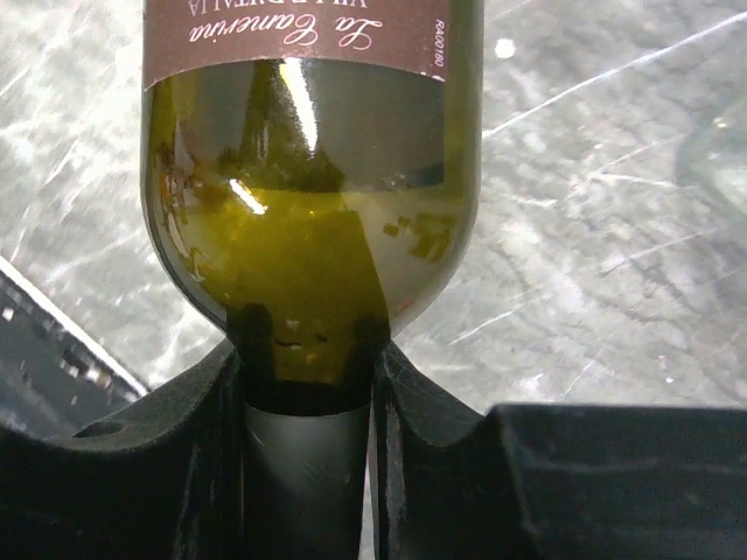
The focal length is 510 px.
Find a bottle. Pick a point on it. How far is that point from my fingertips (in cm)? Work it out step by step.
Where the fingertips would meet: at (317, 341), depth ≈ 14.9 cm
Bottle: at (312, 98), depth ≈ 8.3 cm
Ahead = object depth − fingertip depth = 8.3 − 14.9 = -6.6 cm
Right of the fingertips ≈ 0.2 cm
Down from the fingertips ≈ -4.8 cm
Total distance = √(ahead² + right² + down²) = √((-6.6)² + 0.2² + (-4.8)²) = 8.2 cm
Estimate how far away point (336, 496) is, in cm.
11.1
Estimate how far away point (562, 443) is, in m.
0.03
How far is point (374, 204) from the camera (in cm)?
8.9
